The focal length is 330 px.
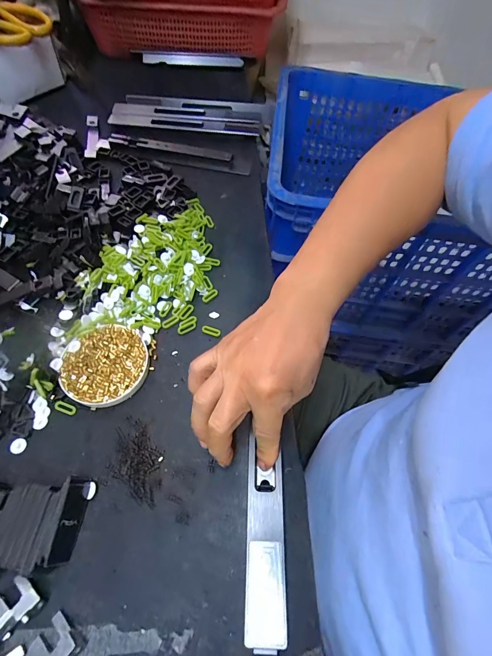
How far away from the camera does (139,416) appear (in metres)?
0.288

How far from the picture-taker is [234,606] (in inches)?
8.87

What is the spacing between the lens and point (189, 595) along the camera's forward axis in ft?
0.744

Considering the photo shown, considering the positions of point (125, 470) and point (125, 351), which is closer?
point (125, 470)

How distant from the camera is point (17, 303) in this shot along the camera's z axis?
31.7cm

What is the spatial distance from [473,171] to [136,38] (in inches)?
23.99

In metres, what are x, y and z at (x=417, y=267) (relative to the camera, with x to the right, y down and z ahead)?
(0.246, -0.086, 0.480)

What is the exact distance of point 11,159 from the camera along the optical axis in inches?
15.62

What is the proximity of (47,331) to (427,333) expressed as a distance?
0.577 metres

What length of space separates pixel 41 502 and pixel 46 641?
0.082 m

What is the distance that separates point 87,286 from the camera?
336 millimetres

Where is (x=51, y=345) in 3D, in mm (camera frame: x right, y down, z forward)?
(-178, 16, 306)

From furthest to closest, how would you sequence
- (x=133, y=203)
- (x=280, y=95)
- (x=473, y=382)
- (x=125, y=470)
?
(x=280, y=95)
(x=133, y=203)
(x=125, y=470)
(x=473, y=382)

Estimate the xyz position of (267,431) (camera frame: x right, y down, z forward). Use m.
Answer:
(0.015, 0.072, 0.234)

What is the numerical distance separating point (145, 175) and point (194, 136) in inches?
4.09

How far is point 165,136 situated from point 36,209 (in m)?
0.214

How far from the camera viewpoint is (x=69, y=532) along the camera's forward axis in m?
0.237

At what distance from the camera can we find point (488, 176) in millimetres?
227

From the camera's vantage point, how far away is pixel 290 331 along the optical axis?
0.767 ft

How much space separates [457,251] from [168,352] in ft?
1.300

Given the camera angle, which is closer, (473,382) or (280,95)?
(473,382)

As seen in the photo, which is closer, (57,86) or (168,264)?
(168,264)

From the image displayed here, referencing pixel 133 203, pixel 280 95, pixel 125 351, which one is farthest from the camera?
pixel 280 95
